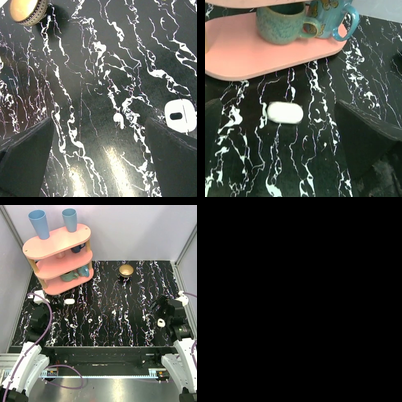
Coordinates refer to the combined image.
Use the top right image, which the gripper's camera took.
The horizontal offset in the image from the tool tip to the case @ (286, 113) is 0.012 meters to the right.
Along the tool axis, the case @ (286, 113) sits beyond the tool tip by 0.104 meters.
